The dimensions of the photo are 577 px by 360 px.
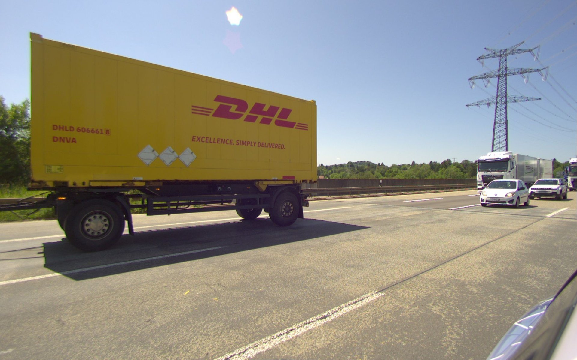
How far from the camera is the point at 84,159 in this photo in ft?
19.4

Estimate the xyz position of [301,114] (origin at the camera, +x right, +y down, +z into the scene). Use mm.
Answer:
(559, -1959, 9713)

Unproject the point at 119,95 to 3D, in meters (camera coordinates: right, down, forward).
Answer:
(-3.50, -1.66, 6.33)

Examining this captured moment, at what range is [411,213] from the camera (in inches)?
480

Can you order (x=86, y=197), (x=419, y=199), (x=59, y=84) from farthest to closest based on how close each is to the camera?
1. (x=419, y=199)
2. (x=86, y=197)
3. (x=59, y=84)

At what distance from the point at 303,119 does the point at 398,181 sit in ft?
75.5

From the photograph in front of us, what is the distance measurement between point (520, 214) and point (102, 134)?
14.7m

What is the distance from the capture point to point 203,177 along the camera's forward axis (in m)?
7.52

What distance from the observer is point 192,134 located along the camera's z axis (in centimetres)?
736

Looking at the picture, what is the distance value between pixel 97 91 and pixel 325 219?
763 centimetres

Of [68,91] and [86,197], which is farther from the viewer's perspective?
[86,197]

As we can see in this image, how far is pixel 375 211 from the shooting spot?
1347 cm

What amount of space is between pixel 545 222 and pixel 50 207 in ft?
45.8

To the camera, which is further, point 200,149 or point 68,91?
point 200,149

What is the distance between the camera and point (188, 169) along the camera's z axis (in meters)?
7.29

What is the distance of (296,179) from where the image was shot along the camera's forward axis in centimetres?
958

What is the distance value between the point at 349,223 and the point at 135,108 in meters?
6.87

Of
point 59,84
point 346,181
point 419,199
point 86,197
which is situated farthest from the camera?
point 346,181

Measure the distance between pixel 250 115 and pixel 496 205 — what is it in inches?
583

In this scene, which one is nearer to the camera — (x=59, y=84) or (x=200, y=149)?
(x=59, y=84)

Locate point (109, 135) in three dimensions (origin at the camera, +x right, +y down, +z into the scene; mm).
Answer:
(-3650, -835, 6220)

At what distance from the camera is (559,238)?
729 cm

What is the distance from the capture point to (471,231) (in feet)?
27.1
